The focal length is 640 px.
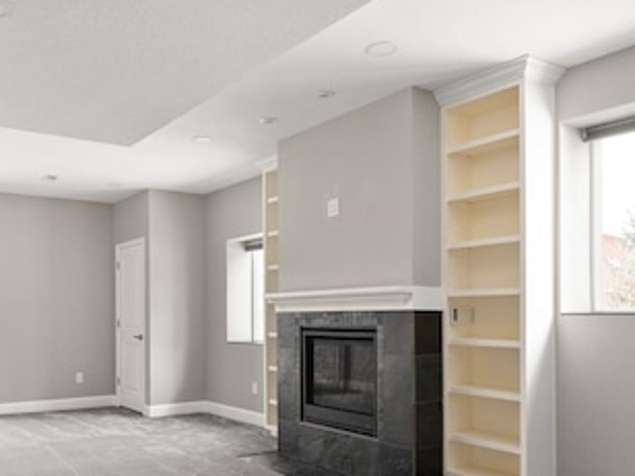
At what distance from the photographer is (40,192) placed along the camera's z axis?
7.45 m

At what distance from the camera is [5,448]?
5135mm

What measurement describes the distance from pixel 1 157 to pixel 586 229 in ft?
16.1

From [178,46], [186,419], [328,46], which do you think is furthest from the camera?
[186,419]

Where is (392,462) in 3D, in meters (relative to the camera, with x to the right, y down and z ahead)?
(0.49, 1.48, 4.15)

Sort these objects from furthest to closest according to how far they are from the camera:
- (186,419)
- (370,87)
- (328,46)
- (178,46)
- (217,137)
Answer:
1. (186,419)
2. (217,137)
3. (370,87)
4. (328,46)
5. (178,46)

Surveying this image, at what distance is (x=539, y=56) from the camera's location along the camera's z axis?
4043 millimetres

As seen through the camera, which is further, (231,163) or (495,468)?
(231,163)

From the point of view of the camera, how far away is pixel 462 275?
178 inches

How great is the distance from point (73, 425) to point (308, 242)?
3371 mm

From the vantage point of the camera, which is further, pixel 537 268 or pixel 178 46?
pixel 537 268

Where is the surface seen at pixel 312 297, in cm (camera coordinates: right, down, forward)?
(-5, 46, 486)

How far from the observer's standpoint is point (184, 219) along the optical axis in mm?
7597

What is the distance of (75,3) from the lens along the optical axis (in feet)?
7.93

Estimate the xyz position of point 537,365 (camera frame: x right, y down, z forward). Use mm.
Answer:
(1304, 784, 3977)

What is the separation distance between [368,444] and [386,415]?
26 cm

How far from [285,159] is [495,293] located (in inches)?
83.5

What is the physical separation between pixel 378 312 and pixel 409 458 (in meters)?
0.98

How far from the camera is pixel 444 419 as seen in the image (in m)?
4.29

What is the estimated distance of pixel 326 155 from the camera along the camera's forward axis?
5.01 meters

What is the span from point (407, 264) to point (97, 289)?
5031 millimetres

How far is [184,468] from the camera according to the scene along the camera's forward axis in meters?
4.52
